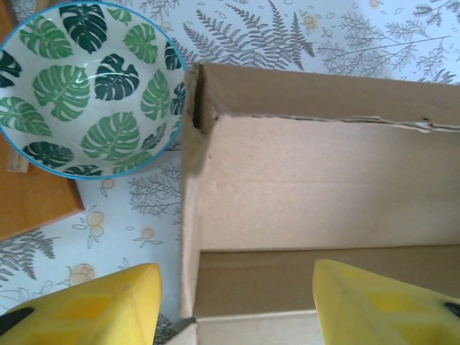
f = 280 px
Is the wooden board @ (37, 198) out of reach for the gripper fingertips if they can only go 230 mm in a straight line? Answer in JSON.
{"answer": false}
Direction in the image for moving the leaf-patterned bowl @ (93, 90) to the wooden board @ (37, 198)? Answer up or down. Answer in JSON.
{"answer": "down"}
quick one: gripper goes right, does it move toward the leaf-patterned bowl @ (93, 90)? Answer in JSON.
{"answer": false}
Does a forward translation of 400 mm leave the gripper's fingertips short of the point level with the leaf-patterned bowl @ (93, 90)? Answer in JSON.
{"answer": false}
